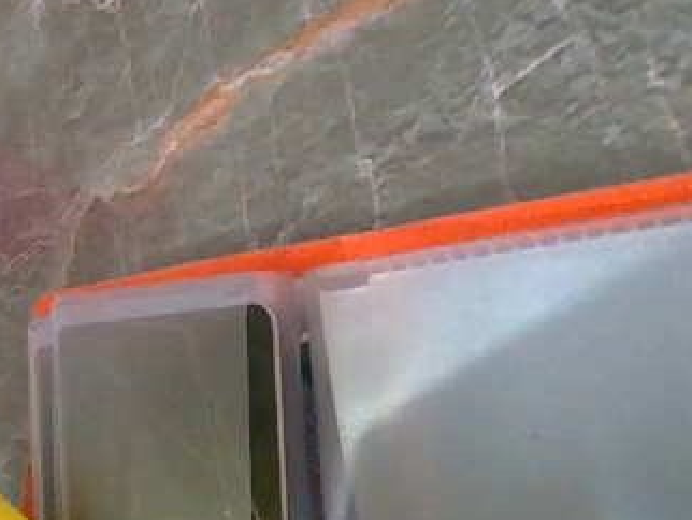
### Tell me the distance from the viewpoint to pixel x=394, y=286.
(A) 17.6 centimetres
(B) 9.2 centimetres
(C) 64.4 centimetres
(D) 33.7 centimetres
(B) 9.2 centimetres

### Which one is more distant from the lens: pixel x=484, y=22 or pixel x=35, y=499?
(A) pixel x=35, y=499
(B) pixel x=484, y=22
(A) pixel x=35, y=499

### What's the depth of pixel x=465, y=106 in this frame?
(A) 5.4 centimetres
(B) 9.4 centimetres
(B) 9.4 centimetres

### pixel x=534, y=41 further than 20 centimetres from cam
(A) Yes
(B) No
(B) No

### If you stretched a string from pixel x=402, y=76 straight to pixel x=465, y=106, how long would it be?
1.0 centimetres

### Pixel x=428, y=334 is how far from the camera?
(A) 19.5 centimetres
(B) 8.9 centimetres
(B) 8.9 centimetres

